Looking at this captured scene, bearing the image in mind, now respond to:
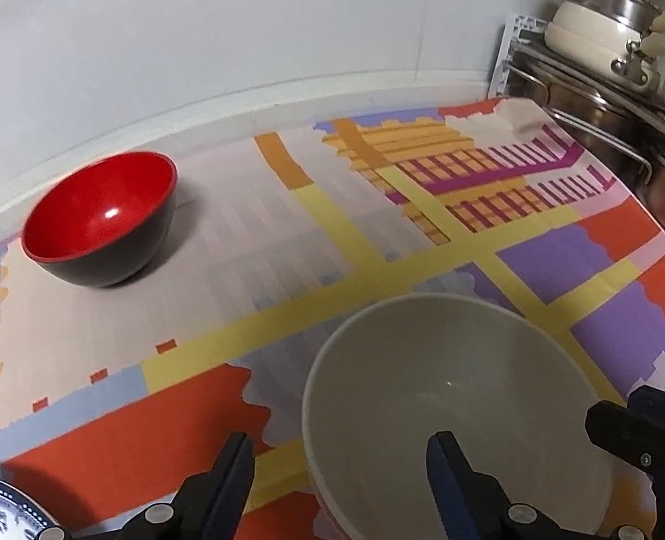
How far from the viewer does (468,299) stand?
172 millimetres

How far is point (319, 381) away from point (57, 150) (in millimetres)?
339

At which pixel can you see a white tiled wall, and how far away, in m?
(192, 39), 0.299 m

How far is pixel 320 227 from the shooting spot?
0.300m

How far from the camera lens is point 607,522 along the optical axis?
0.144m

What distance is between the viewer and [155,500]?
0.155m

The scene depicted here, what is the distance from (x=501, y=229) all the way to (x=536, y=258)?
0.040 metres

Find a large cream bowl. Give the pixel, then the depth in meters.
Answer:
(461,410), 0.174 meters

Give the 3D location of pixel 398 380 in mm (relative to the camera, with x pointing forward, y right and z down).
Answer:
(175, 31, 51)

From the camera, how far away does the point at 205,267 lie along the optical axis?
267 millimetres

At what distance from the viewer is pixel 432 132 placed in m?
0.430

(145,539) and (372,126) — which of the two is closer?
(145,539)

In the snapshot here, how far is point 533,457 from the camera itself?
0.149 metres

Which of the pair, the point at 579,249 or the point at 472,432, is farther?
the point at 579,249

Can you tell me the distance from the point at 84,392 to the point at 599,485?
10.80 inches

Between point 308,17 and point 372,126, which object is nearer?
point 308,17

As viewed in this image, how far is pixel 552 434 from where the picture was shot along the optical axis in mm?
146

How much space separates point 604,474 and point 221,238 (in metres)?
0.282

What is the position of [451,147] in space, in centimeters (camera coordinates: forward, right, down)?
(41.0, 13.1, -14.2)
